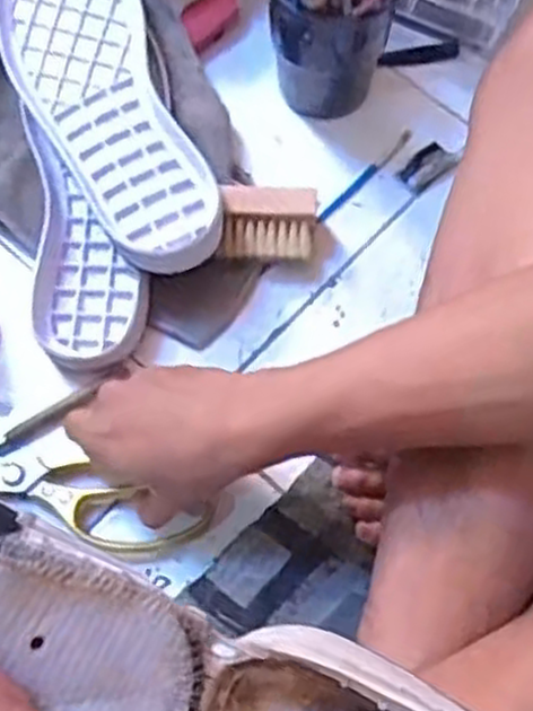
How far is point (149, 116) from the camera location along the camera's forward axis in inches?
23.91

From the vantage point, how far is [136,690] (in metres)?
0.240

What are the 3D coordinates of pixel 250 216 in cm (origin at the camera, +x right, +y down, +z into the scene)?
(-1.1, -9.0, 60.2)

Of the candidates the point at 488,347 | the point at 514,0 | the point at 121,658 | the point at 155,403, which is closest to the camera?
the point at 121,658

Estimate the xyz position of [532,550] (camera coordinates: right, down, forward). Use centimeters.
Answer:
(12.6, 9.3, 41.0)

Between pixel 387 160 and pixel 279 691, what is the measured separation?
461 mm

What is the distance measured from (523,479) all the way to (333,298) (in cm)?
23.7

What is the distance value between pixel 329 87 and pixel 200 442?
1.016 feet

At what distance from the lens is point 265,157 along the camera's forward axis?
655 millimetres

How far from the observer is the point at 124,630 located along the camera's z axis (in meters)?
0.241

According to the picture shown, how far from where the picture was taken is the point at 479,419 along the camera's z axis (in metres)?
0.373

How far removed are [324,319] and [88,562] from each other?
0.390 meters

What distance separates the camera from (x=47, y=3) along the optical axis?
0.642 metres

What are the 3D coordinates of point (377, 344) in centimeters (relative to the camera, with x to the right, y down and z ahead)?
(5.0, -0.4, 40.2)

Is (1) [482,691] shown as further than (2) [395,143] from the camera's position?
No

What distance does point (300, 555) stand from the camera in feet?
1.655

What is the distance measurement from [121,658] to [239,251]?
15.45 inches

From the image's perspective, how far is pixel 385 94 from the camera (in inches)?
26.84

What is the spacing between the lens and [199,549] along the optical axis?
1.774ft

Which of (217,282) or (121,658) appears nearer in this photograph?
(121,658)

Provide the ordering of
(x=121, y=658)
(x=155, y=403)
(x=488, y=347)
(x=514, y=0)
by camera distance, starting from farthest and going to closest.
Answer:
(x=514, y=0), (x=155, y=403), (x=488, y=347), (x=121, y=658)

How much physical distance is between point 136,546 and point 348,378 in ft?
0.666

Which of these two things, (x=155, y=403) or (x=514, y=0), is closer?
(x=155, y=403)
